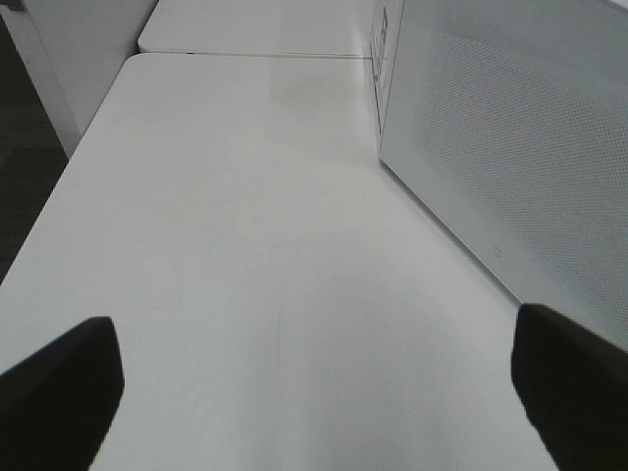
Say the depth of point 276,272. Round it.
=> 44 centimetres
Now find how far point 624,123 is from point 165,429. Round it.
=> 36 centimetres
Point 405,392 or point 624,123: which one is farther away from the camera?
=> point 405,392
